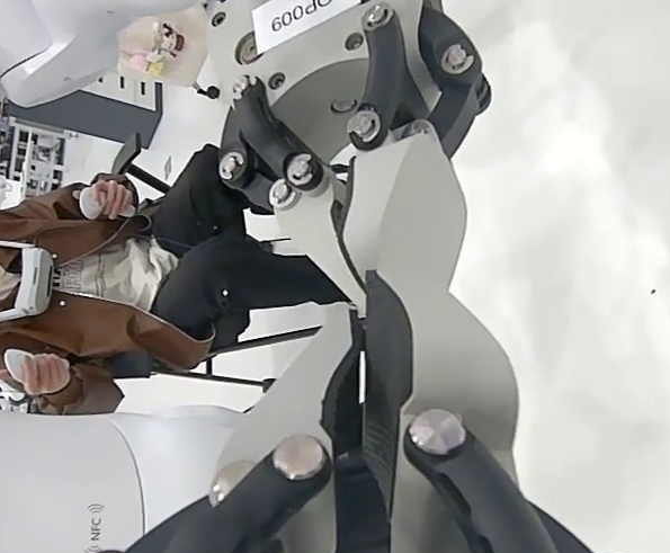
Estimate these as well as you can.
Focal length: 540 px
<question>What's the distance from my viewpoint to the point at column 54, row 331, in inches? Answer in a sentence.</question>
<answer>From the lens, the point at column 54, row 331 is about 46 inches away.</answer>
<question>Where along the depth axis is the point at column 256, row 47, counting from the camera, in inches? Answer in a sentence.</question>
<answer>The camera sees the point at column 256, row 47 at a depth of 6 inches.</answer>
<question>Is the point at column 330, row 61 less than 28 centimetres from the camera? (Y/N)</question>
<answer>Y</answer>
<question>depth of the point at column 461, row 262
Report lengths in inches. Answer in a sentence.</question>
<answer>Seen from the camera, the point at column 461, row 262 lies at a depth of 14 inches.</answer>
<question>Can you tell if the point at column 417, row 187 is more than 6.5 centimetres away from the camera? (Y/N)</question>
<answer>Y</answer>
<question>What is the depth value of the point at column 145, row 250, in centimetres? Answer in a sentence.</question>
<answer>The camera is separated from the point at column 145, row 250 by 123 centimetres.</answer>
